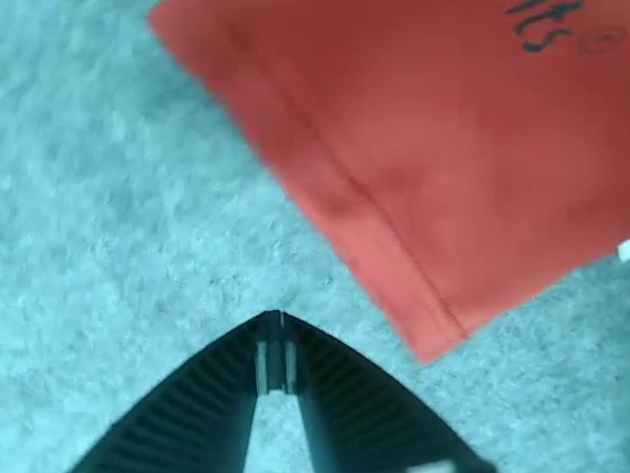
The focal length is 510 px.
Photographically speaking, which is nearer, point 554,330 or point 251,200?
point 251,200

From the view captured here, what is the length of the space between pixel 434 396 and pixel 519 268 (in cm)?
6.5

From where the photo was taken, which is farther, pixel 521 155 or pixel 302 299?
pixel 302 299

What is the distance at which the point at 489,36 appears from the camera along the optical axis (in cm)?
15.1

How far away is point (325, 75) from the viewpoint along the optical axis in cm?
15.2

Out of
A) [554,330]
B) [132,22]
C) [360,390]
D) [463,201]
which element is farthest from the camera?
[554,330]

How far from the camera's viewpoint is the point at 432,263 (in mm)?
178

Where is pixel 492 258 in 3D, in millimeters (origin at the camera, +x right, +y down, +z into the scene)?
(62, 8, 180)

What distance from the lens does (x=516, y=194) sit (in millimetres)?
171

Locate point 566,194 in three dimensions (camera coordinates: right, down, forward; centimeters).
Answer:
(8.4, -1.4, 17.2)

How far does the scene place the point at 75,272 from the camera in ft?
0.588

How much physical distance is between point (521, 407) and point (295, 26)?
6.85 inches

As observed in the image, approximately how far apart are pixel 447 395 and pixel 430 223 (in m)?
0.080

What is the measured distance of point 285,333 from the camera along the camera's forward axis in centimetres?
12.5

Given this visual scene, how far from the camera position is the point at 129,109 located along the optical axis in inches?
6.21

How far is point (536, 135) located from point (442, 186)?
0.108 feet

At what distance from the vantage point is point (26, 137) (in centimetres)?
15.9
